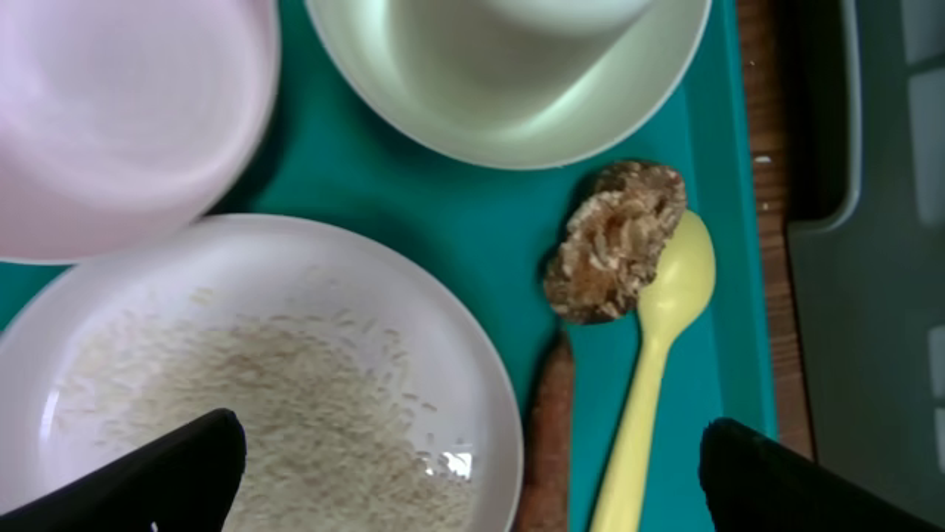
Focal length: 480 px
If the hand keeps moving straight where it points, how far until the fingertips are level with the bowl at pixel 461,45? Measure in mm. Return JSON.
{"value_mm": 54}
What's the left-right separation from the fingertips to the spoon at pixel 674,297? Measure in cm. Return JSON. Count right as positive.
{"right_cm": 8.2}
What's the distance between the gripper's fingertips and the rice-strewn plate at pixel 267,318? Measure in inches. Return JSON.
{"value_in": 4.4}
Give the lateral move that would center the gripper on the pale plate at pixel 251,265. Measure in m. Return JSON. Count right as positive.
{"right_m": -0.078}
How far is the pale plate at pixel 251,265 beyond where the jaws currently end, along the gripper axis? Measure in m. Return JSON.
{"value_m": 0.082}
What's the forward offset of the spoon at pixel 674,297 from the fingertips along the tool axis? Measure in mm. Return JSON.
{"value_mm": 98}
